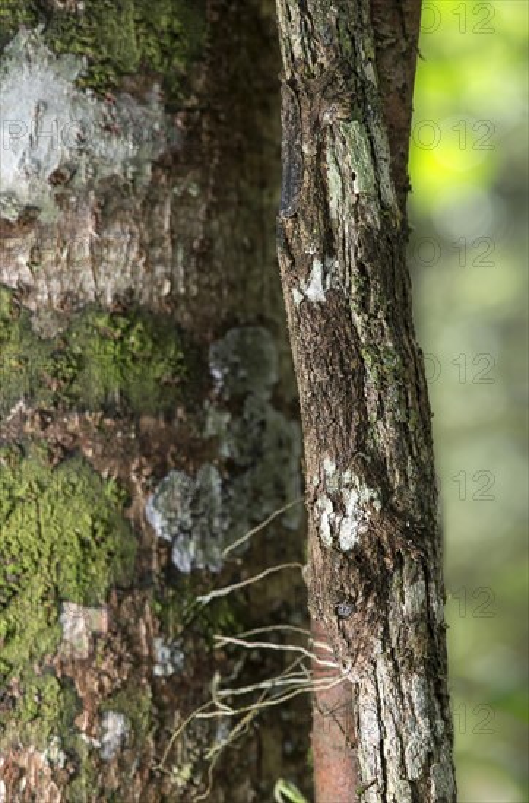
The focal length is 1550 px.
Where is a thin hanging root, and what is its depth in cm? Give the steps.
Pixel: (275, 700)
Edge pixels: (198, 719), (342, 679)
Span in pixels = √((342 − 198)² + (719 − 679)²) = 149 px
True span ≈ 5.6 cm
Depth = focal length × true span / span in pixels = 1550 × 5.6 / 149 = 58.3 cm
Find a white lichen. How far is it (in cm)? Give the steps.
Pixel: (246, 450)
Edge pixels: (199, 567), (269, 333)
Span in pixels = √((269 − 199)² + (567 − 333)²) = 244 px
True span ≈ 9.8 cm
Depth = focal length × true span / span in pixels = 1550 × 9.8 / 244 = 62.3 cm
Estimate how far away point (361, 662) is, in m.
0.512
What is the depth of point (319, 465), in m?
0.518
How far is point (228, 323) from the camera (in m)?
0.624
